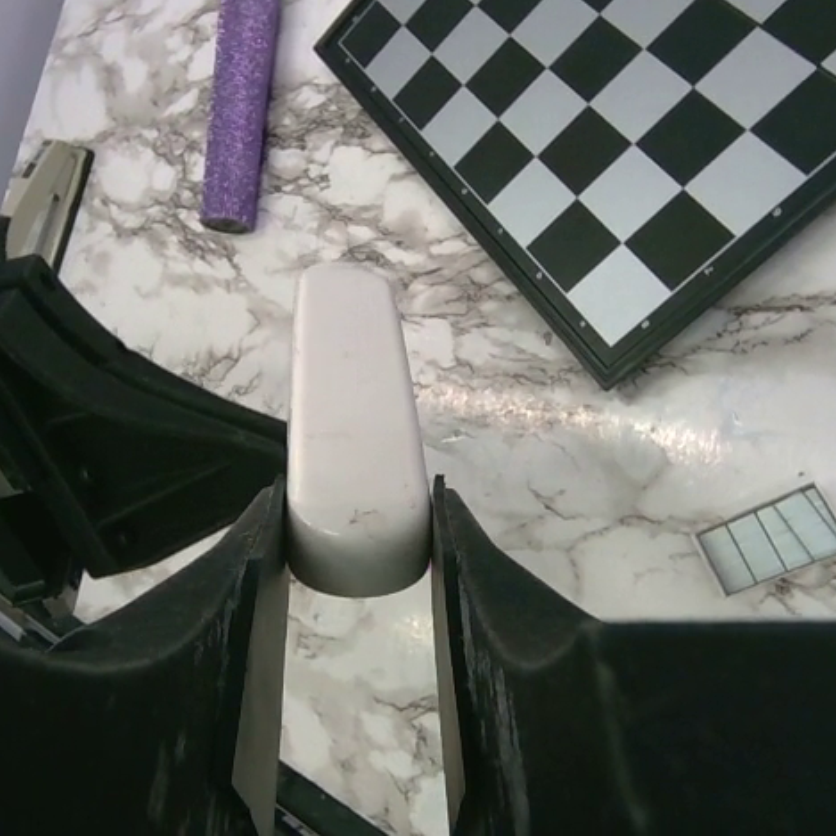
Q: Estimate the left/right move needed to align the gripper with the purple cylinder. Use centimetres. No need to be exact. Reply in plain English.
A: Centering the tool tip on the purple cylinder calls for a sideways translation of 10 cm to the left.
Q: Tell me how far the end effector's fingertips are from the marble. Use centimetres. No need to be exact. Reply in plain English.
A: The straight-line distance between the gripper tips and the marble is 24 cm.
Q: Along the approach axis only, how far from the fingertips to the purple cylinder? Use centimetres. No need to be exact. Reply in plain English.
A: Counting only the direction the gripper points, the purple cylinder is ahead of the jaw tips by 38 cm.
